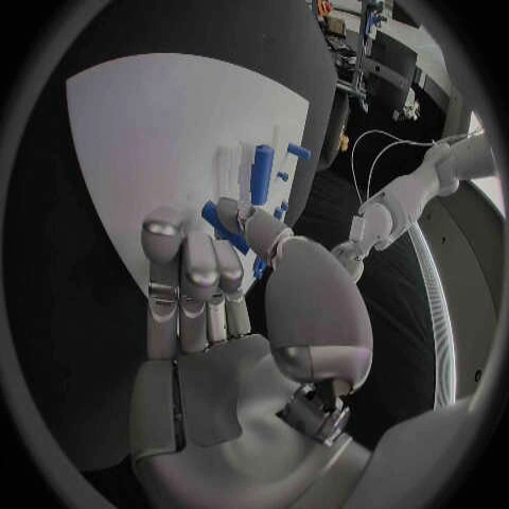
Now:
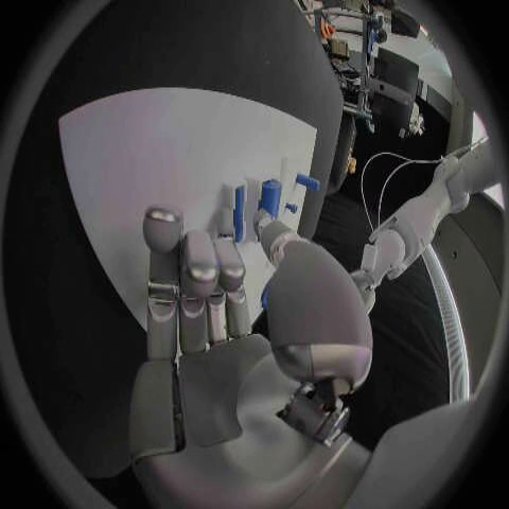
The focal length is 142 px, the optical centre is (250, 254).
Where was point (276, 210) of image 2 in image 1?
[268, 174]
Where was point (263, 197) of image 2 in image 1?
[256, 161]
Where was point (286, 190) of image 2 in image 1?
[278, 159]
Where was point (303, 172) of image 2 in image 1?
[295, 142]
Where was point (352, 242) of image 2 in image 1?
[342, 217]
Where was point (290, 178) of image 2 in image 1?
[281, 147]
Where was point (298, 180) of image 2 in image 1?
[290, 149]
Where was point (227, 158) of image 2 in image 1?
[223, 123]
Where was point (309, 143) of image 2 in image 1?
[301, 115]
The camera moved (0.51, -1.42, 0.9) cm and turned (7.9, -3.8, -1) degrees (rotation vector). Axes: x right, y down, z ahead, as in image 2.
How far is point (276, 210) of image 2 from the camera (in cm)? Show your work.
Match in image 1: (268, 174)
Lens distortion: too large to triangulate
Depth ≈ 16.0 cm
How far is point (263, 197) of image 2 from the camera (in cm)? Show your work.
Match in image 1: (256, 161)
Lens distortion: too large to triangulate
Depth ≈ 15.0 cm
